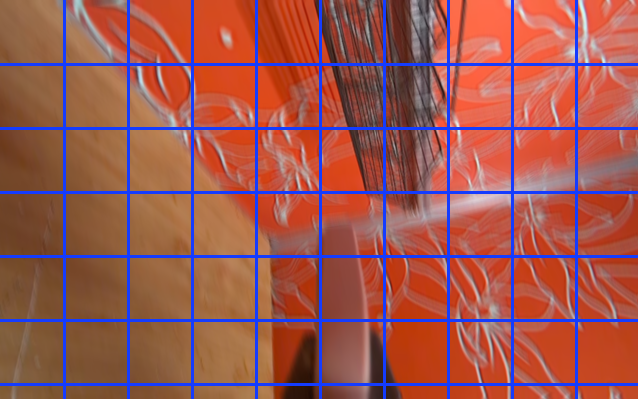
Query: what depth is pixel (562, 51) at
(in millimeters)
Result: 529 mm
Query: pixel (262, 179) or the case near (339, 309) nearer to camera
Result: The case near (339, 309)
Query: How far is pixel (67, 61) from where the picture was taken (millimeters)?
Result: 361 mm
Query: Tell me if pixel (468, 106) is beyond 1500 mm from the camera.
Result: No
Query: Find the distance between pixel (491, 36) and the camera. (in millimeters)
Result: 492 mm
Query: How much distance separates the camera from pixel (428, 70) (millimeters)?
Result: 493 mm
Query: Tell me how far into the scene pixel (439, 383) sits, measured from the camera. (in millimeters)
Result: 767 mm
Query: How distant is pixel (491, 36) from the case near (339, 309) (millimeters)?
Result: 540 mm
